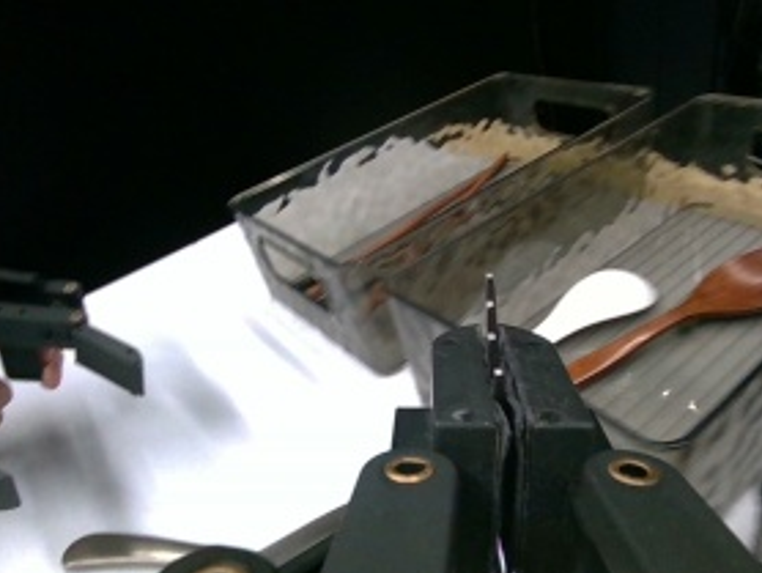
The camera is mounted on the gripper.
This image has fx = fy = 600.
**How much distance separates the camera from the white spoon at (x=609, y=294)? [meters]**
0.333 meters

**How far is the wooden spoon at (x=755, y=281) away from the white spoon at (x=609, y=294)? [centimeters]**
7.3 centimeters

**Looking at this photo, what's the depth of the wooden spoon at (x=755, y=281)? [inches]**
12.2 inches

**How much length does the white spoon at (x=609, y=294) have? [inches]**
2.4 inches

